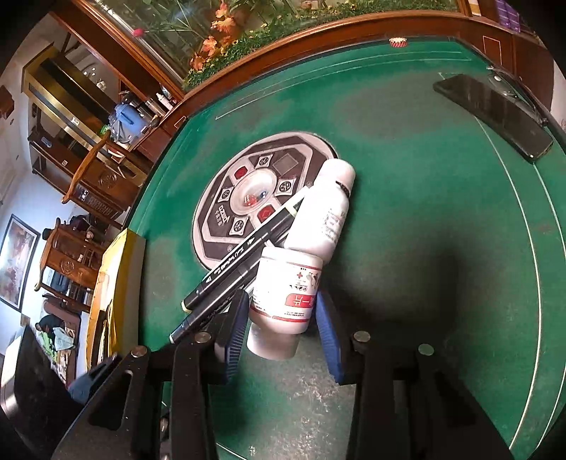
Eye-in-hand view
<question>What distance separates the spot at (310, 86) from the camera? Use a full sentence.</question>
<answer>The camera is separated from the spot at (310, 86) by 12.0 in.</answer>
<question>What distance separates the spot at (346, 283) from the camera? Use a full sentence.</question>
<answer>The camera is separated from the spot at (346, 283) by 5.7 in.</answer>
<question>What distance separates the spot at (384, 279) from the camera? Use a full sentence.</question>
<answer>The camera is separated from the spot at (384, 279) by 5.2 in.</answer>
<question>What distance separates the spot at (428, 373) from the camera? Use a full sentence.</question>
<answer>The camera is separated from the spot at (428, 373) by 2.0 in.</answer>
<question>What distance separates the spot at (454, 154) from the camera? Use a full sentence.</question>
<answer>The camera is separated from the spot at (454, 154) by 5.4 in.</answer>
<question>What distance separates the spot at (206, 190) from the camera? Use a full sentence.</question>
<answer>The camera is separated from the spot at (206, 190) by 11.6 in.</answer>
